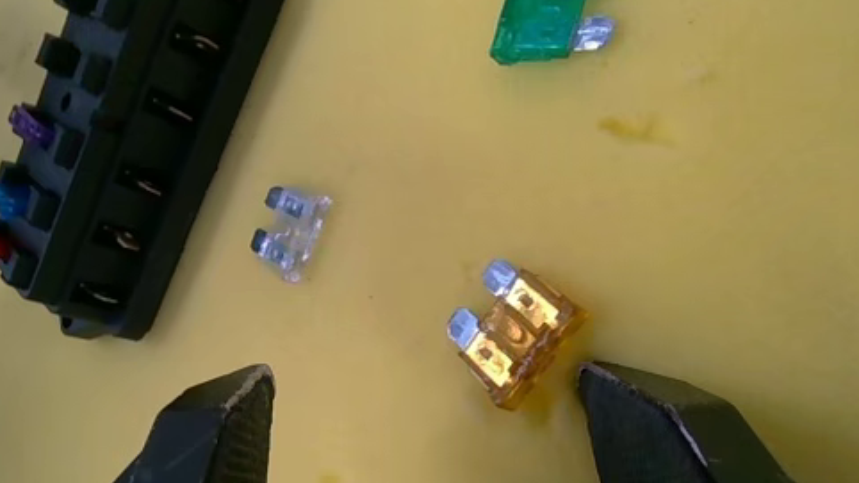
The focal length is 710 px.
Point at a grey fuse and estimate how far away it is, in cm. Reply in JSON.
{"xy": [294, 232], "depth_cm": 13.9}
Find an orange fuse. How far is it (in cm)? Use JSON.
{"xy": [512, 335], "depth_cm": 10.3}
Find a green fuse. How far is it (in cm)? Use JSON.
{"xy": [555, 2], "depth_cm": 10.6}
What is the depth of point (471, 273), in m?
0.11
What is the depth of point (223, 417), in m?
0.08
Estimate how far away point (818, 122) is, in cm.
8.4
